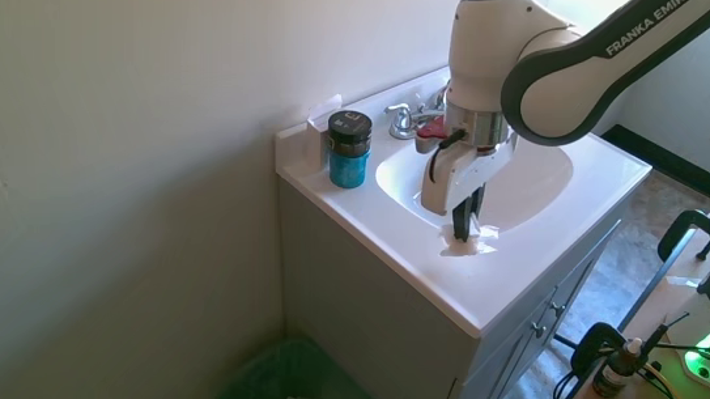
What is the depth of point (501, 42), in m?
0.572
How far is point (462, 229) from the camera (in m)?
0.749
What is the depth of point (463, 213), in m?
0.725
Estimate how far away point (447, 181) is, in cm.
62.7
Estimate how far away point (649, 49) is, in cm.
46.6
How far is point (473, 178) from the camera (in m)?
0.684
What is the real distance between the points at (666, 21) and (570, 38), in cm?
11.7
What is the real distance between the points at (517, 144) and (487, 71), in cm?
19.6
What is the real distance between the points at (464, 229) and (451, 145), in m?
0.162
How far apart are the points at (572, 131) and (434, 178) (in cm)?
18.0
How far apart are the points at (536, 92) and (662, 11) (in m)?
0.125
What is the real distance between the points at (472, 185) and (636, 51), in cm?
27.5
